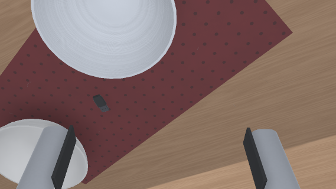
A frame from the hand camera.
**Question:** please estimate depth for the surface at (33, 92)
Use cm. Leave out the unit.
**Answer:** 47.0

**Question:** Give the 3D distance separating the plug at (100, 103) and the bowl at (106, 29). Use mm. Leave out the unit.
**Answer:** 128

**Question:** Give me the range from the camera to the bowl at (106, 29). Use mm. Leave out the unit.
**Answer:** 395

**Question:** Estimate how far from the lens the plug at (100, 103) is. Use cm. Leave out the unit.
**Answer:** 47.3

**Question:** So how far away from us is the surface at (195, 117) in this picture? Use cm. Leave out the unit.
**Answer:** 50.0

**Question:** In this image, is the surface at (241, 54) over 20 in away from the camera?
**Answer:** No

